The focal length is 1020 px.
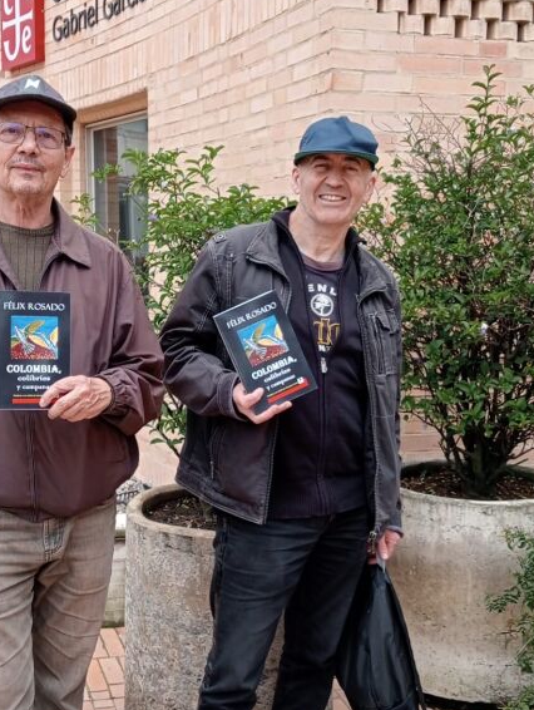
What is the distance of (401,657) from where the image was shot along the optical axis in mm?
3161

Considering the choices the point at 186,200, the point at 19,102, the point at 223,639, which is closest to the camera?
the point at 19,102

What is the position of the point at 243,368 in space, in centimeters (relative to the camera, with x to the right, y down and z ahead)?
(-6, 4, 279)

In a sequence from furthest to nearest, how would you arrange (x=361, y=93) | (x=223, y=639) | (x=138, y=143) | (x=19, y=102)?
(x=138, y=143) → (x=361, y=93) → (x=223, y=639) → (x=19, y=102)

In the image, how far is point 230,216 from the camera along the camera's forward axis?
12.4 ft

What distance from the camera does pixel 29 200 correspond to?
255 cm

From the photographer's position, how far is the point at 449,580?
3956 mm

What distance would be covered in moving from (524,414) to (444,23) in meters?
2.05

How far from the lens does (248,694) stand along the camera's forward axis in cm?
299

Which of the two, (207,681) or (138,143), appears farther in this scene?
(138,143)

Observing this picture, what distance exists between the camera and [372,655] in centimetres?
313

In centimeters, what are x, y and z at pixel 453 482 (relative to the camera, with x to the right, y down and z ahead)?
(79, 54, 442)

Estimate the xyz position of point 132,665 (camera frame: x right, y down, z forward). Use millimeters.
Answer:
(-492, 1132, 3703)

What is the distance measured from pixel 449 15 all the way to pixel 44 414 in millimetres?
3335

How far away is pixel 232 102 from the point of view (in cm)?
580

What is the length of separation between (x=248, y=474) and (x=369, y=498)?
0.40m

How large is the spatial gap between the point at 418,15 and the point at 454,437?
2.02 meters

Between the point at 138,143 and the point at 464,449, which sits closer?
the point at 464,449

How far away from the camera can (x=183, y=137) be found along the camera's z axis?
21.1ft

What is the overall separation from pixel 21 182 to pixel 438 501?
2148 mm

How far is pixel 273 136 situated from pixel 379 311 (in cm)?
256

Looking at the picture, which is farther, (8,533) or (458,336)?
(458,336)

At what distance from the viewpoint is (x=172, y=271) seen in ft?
12.5
